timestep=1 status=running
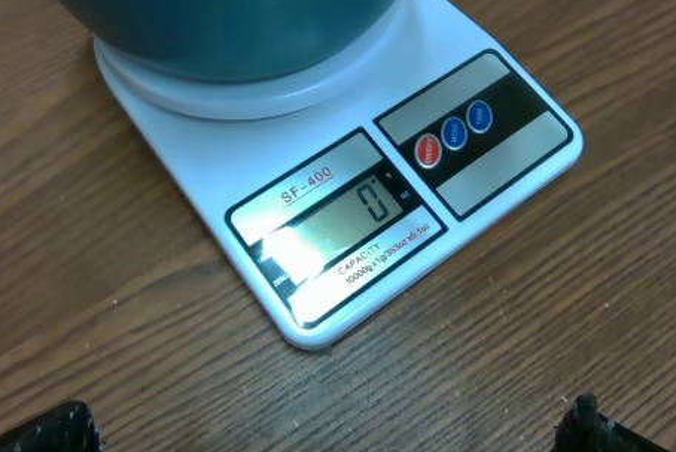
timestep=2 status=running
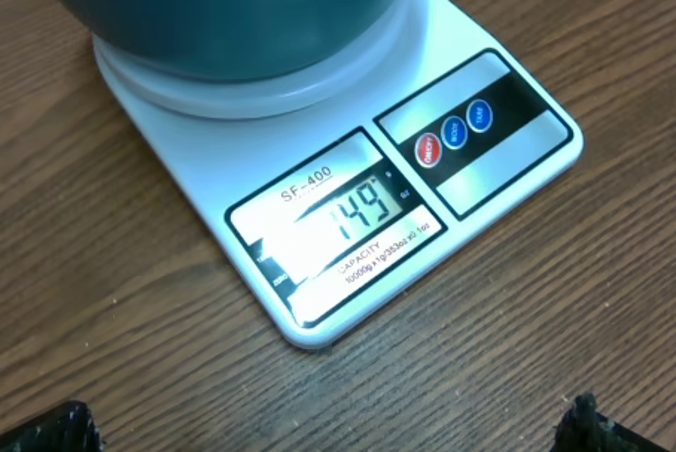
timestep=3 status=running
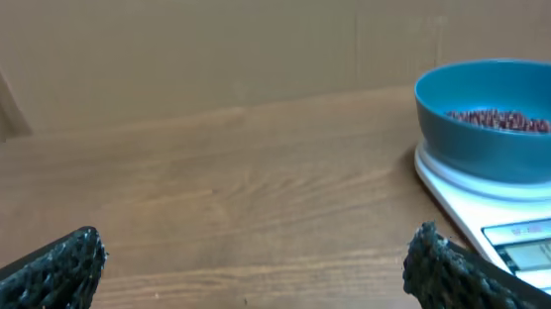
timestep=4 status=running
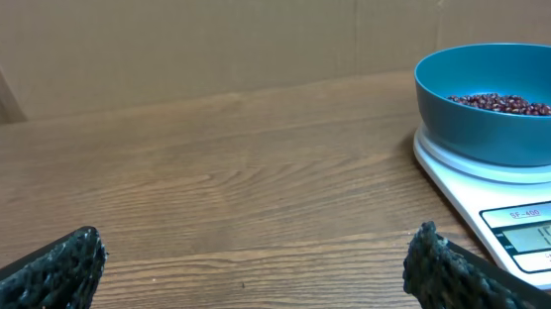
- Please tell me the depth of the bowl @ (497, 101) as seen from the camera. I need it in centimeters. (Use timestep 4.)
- 33.4 cm.
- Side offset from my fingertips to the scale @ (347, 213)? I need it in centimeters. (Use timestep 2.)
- Right 0.6 cm.
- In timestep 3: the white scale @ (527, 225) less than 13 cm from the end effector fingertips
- No.
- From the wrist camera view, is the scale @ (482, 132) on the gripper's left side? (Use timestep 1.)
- No.
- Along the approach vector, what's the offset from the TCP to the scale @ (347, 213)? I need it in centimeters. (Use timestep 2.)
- 10.4 cm.
